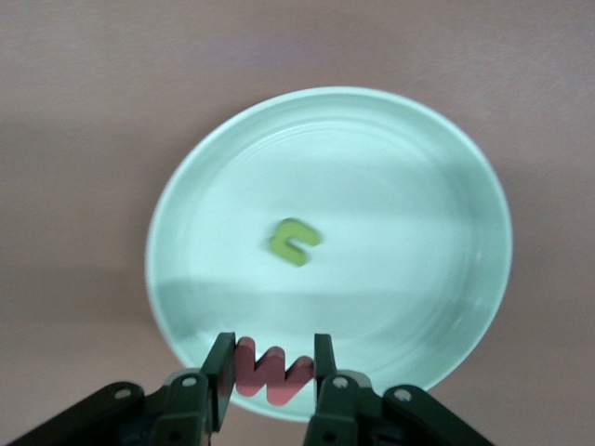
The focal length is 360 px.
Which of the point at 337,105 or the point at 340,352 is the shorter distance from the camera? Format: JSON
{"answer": "point at 337,105"}
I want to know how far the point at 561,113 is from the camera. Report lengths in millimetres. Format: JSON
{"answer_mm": 203}
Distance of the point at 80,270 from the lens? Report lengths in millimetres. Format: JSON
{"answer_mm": 212}
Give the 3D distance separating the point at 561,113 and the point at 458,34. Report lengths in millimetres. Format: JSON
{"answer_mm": 77}
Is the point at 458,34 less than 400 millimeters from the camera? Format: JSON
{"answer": true}
